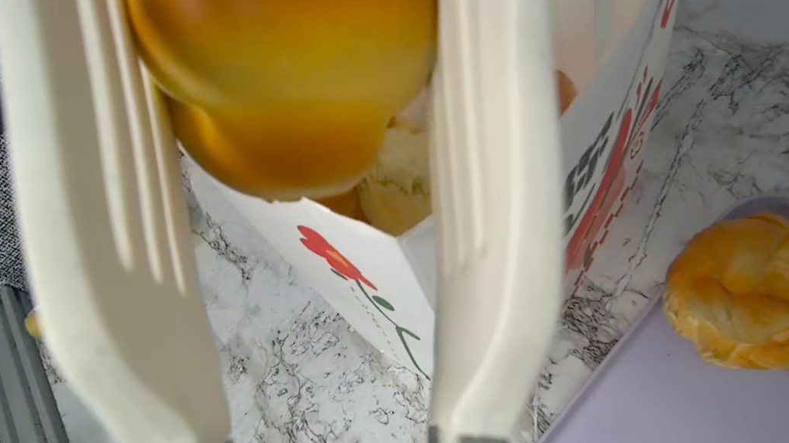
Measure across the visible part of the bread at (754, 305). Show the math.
Real size ≈ 8.2 cm
Opposite edges: (751, 368), (759, 215)
Size in the image = √((759 - 751)² + (368 - 215)²) = 153 px
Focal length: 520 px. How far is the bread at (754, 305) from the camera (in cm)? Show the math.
Distance = focal length × real size / size in the image = 520 × 8.2 / 153 = 27.9 cm
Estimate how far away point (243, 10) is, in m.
0.065
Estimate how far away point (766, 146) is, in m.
0.362
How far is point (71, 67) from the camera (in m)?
0.055
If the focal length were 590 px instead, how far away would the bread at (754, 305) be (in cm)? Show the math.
Distance = focal length × real size / size in the image = 590 × 8.2 / 153 = 31.6 cm
